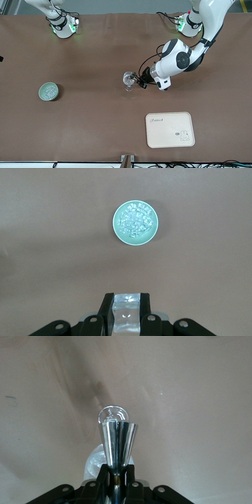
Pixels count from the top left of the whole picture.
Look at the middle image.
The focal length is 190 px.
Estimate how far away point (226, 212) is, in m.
0.60
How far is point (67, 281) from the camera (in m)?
0.66
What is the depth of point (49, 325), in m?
0.11
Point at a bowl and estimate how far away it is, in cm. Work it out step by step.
Location: (116, 222)
Opposite edges: (112, 222), (158, 222)
Size in pixels = 158 - 112 = 46 px
True size ≈ 13.9 cm
Depth = focal length * true size / size in pixels = 190 * 13.9 / 46 = 57.4 cm
